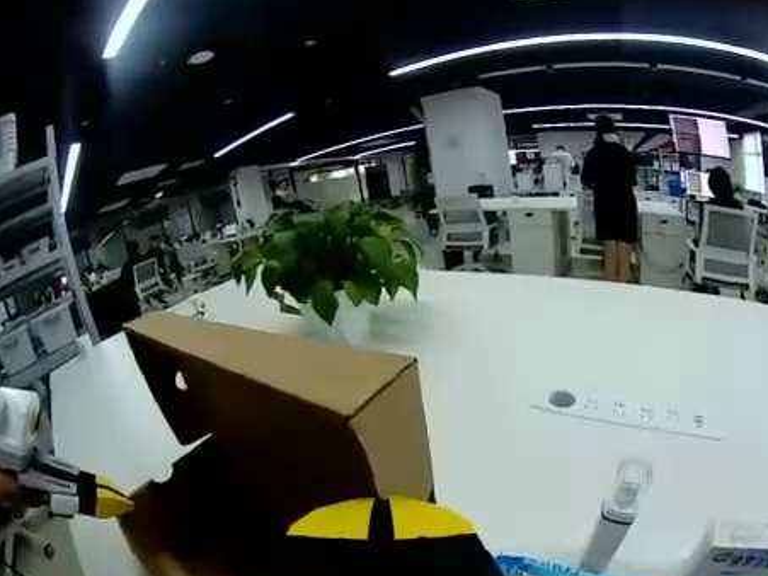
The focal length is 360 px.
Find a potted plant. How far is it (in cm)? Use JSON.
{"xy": [324, 263], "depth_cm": 62.1}
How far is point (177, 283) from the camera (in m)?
5.345
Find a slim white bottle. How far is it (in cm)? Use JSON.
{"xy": [636, 474], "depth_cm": 18.7}
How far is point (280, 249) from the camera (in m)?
0.593
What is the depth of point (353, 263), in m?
0.643
